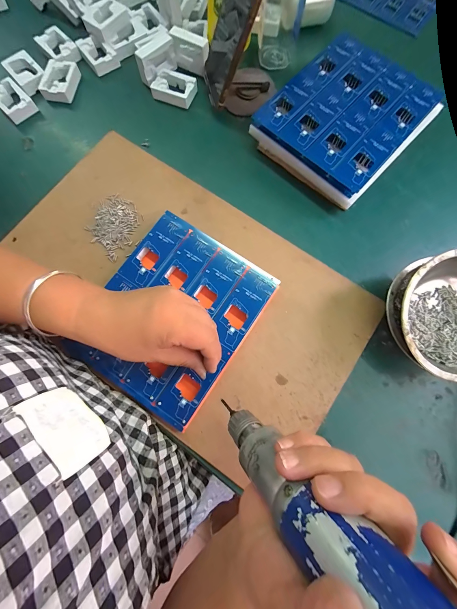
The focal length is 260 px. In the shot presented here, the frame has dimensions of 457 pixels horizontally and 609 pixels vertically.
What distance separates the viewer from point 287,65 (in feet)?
1.28

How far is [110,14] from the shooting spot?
0.37m

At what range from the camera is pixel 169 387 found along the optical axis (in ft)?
0.88

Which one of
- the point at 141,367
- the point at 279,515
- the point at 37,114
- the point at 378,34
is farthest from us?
the point at 378,34

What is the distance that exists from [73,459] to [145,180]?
311mm

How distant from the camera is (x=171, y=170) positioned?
340 millimetres

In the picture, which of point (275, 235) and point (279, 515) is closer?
point (279, 515)

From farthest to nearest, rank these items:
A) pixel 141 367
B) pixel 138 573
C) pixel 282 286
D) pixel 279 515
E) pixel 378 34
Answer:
pixel 378 34
pixel 282 286
pixel 141 367
pixel 138 573
pixel 279 515

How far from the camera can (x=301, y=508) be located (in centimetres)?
13.0

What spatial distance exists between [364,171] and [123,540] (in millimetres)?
403

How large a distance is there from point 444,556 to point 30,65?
2.096ft

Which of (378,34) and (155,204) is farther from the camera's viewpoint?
(378,34)

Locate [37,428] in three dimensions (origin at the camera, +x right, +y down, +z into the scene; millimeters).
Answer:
(-123, 80, 165)

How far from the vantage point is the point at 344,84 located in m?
0.32

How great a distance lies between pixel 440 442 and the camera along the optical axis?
0.913ft

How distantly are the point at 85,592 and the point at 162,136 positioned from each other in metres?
0.47

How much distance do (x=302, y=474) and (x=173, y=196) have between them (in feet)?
1.06

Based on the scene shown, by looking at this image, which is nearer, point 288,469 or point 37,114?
point 288,469

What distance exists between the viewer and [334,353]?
295 mm

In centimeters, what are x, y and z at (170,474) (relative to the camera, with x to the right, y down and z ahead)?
(-6.2, 18.1, 27.3)

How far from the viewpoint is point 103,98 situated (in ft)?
1.25

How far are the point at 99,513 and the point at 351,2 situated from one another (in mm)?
724

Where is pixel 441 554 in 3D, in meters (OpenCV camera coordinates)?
(0.085, 0.100, 0.103)
